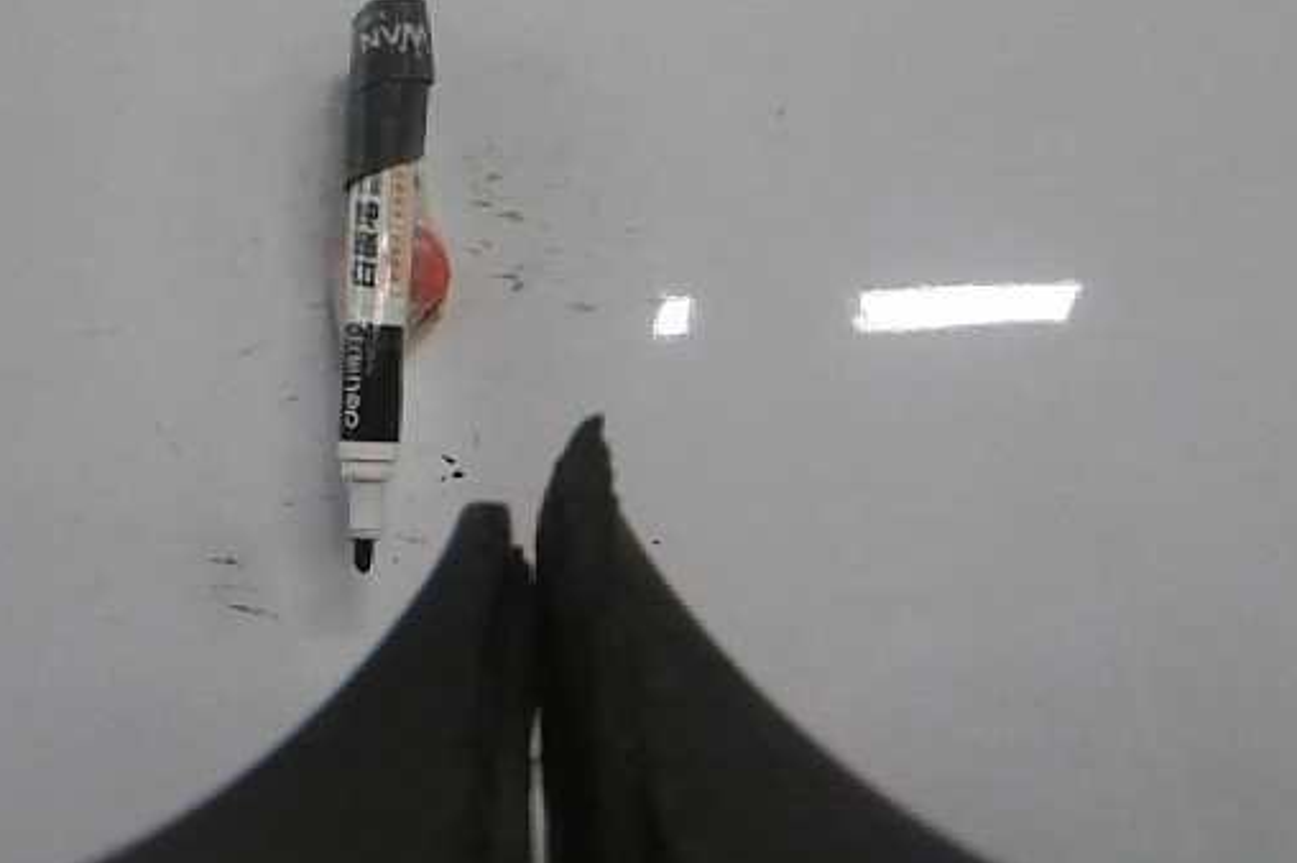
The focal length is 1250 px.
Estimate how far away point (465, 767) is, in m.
0.074
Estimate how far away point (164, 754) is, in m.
0.316
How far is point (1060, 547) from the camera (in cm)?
31.5
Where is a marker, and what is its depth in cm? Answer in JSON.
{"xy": [394, 72], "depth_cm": 30.2}
